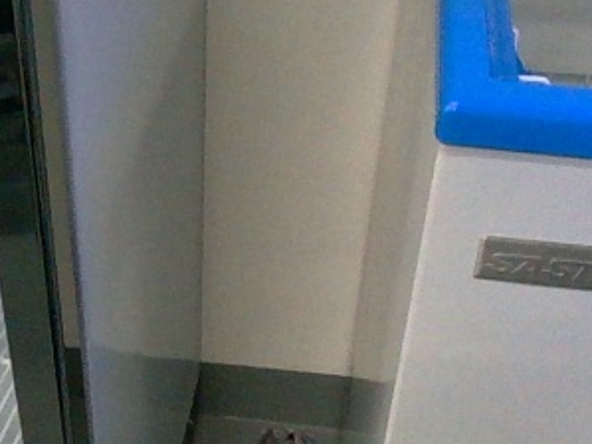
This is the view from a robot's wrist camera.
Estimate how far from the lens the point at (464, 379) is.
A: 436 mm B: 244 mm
A
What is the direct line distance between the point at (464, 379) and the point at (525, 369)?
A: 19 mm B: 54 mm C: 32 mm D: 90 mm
C
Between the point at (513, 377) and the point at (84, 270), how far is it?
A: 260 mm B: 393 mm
A
